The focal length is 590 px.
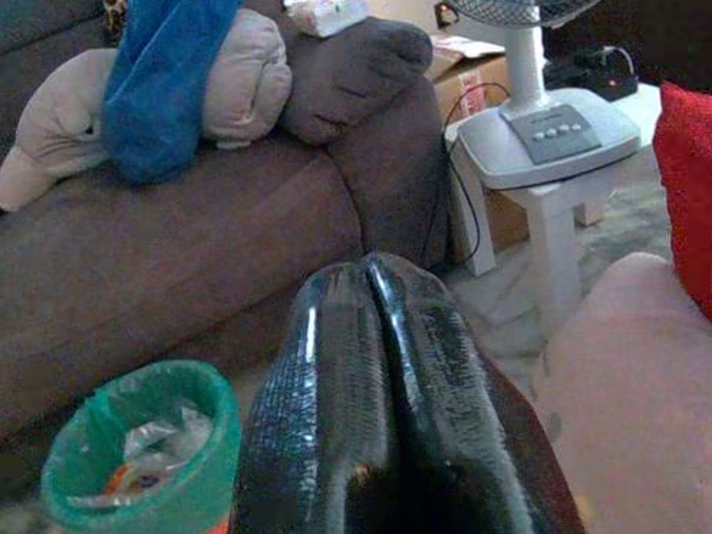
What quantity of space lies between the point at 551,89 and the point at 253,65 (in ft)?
1.83

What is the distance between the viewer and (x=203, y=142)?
3.619ft

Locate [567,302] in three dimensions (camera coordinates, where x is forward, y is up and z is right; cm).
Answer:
(99.4, -5.8, 35.3)

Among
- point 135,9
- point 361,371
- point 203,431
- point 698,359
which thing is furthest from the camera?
point 135,9

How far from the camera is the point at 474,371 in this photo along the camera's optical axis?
0.216 ft

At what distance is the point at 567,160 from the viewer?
86.9 centimetres

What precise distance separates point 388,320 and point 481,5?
789 millimetres

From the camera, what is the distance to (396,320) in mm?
74

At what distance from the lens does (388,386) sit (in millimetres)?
67

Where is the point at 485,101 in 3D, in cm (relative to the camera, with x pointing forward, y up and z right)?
(117.8, 33.5, 26.1)

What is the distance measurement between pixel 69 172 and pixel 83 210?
24.3 centimetres

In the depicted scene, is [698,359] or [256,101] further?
[256,101]

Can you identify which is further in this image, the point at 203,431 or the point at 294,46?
the point at 294,46

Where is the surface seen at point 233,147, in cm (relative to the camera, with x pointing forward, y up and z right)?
(107.9, 22.6, -23.1)

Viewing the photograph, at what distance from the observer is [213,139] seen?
1.08 metres

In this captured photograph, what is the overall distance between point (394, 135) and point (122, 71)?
1.653 ft

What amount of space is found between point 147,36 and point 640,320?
89.2 centimetres

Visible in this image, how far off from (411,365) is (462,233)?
3.901ft

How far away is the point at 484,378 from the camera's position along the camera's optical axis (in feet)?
0.21

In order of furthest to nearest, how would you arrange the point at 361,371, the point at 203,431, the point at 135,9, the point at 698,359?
the point at 135,9 > the point at 203,431 > the point at 698,359 > the point at 361,371

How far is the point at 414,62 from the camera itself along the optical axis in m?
0.99

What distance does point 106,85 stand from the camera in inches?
41.47

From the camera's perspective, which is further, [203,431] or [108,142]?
[108,142]
